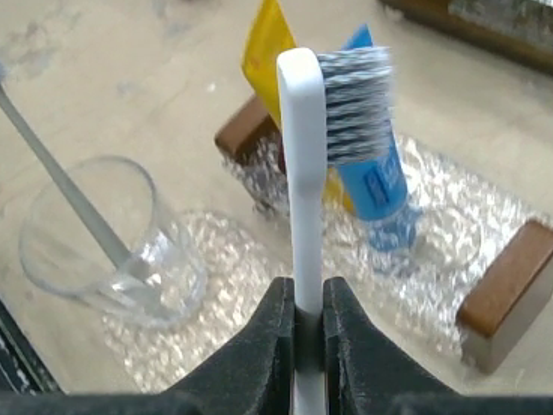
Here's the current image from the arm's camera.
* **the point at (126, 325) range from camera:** 40 centimetres.
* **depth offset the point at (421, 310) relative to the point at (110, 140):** -21 centimetres.
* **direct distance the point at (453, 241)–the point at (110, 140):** 31 centimetres.
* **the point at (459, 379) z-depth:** 31 centimetres.
